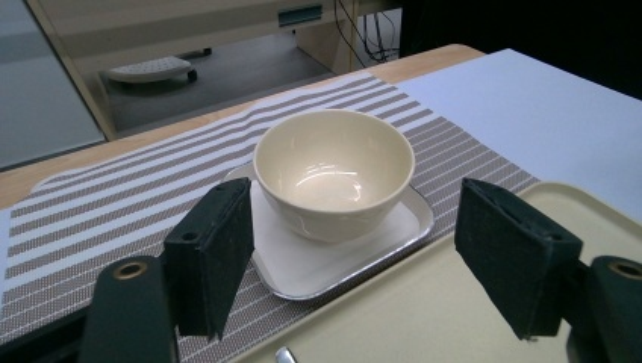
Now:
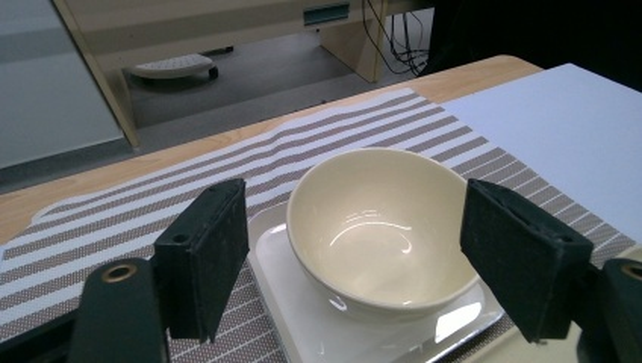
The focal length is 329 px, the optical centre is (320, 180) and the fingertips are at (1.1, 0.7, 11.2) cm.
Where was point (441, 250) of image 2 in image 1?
[383, 188]
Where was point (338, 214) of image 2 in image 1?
[298, 165]
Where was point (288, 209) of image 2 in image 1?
[254, 161]
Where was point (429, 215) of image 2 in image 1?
[373, 162]
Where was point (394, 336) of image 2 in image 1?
[345, 255]
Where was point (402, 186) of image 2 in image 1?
[351, 141]
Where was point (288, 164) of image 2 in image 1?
[259, 135]
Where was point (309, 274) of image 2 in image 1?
[278, 203]
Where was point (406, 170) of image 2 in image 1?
[353, 126]
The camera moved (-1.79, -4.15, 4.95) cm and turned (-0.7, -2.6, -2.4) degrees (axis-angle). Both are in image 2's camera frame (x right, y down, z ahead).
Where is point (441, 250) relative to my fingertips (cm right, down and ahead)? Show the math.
Same point in image 1: (383, 188)
Lens distortion: small
Without the rotation = (383, 188) rotated by (0.7, 2.6, 2.4) degrees = (398, 187)
Disparity in y = 187 − 250 = -63 px
Pixels from centre = 187 − 180 = 7 px
Depth = (focal length × move down − pixels from centre × move ahead) / disparity = (329 × (-4.15) − 7 × 4.95) / (-63) = (-1365.35 − 34.65) / (-63) = -1400 / (-63) = 22.2 cm
Right of the camera = (x − centre x) × depth / focal length = (441 − 320) × 22.2 / 329 = 8.2 cm
Down from the camera = (y − centre y) × depth / focal length = (250 − 180) × 22.2 / 329 = 4.7 cm
From the fingertips = (right, down, depth) − fingertips = (8.2, 4.7, 22.2) − (1.1, 0.7, 11.2) = (7.1, 4.0, 11.0) cm
Between the fingers? no
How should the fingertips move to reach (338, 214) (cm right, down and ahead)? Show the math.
Same point in image 1: (298, 165)
Lens distortion: small
Without the rotation = (298, 165) rotated by (0.7, 2.6, 2.4) degrees = (314, 160)
Disparity in y = 160 − 214 = -54 px
Pixels from centre = 160 − 180 = -20 px
Depth = (focal length × move down − pixels from centre × move ahead) / disparity = (329 × (-4.15) − (-20) × 4.95) / (-54) = (-1365.35 − (-99)) / (-54) = -1266.35 / (-54) = 23.5 cm
Right of the camera = (x − centre x) × depth / focal length = (338 − 320) × 23.5 / 329 = 1.3 cm
Down from the camera = (y − centre y) × depth / focal length = (214 − 180) × 23.5 / 329 = 2.4 cm
From the fingertips = (right, down, depth) − fingertips = (1.3, 2.4, 23.5) − (1.1, 0.7, 11.2) = (0.2, 1.7, 12.3) cm
Between the fingers? no
